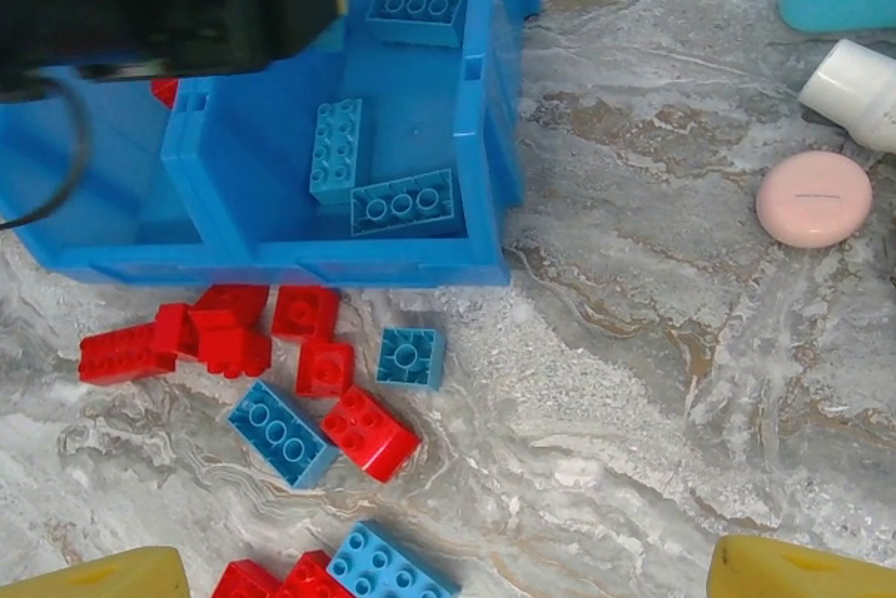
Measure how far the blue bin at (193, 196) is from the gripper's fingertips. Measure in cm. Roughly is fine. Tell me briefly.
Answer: roughly 27 centimeters
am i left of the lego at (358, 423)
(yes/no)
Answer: no
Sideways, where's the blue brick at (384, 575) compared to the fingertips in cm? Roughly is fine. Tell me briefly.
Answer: For the blue brick at (384, 575): 3 centimeters left.
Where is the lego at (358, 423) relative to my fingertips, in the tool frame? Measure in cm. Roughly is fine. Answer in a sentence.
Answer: The gripper should go 5 centimeters left, 10 centimeters down and 20 centimeters forward.
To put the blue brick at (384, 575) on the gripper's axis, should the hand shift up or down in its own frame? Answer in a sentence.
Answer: The gripper should go down.
